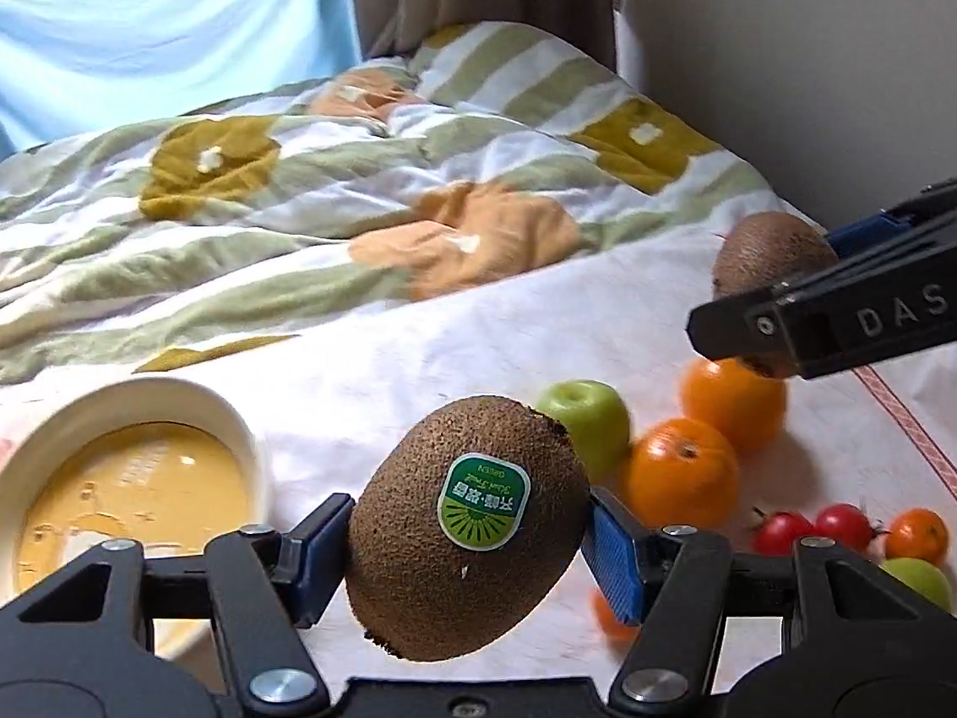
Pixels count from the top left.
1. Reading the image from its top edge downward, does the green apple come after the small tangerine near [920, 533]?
no
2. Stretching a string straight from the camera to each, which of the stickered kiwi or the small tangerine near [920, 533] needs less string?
the stickered kiwi
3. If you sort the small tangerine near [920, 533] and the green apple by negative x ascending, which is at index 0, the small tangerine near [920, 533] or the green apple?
the small tangerine
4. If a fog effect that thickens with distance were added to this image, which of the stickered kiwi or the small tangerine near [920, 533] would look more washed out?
the small tangerine
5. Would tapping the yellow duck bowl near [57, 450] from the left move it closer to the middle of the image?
yes
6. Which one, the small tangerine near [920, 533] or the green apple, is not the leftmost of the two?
the small tangerine
